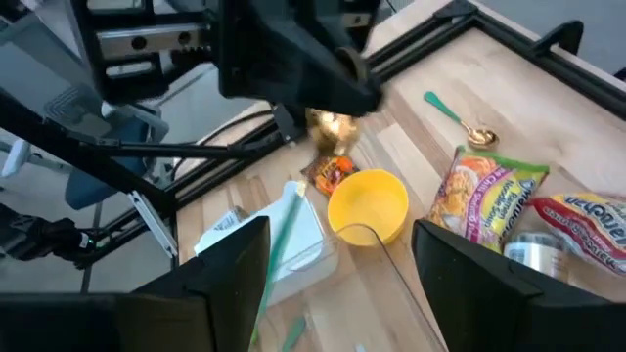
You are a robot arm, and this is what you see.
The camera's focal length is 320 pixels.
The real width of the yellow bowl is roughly 0.120 metres.
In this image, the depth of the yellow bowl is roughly 0.491 metres.
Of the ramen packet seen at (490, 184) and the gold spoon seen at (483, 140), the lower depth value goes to the ramen packet.
